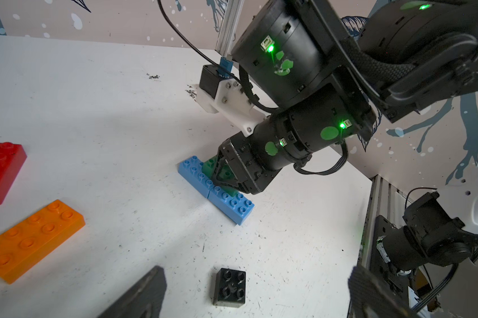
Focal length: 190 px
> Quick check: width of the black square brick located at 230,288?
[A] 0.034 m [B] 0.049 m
[A] 0.034 m
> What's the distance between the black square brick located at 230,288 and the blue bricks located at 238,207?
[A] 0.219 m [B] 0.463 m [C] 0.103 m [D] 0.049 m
[C] 0.103 m
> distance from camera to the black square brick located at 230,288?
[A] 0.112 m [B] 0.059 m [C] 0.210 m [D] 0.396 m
[C] 0.210 m
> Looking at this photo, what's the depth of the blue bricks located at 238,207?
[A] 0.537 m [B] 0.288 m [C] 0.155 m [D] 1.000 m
[B] 0.288 m
